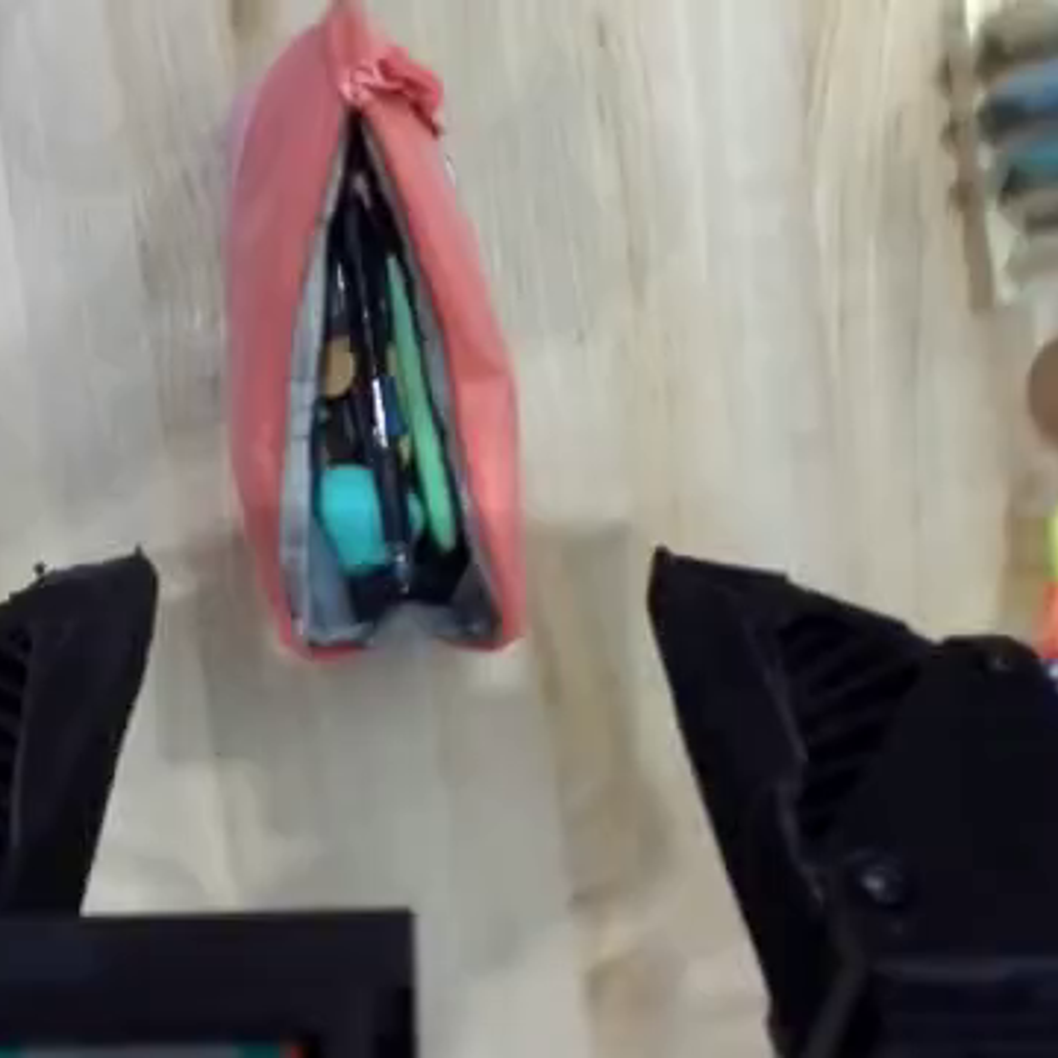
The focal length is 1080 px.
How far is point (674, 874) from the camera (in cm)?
44.9
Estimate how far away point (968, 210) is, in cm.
44.3
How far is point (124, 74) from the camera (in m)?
0.413
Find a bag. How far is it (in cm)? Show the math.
Position in the image: (368, 357)
Edge pixels: (229, 331), (496, 321)
Size in the image = sqrt((496 - 229)^2 + (331 - 321)^2) = 267 px
Physical size ≈ 8.8 cm
Distance from the camera = focal length * physical size / size in the image = 1080 * 8.8 / 267 = 35.6 cm
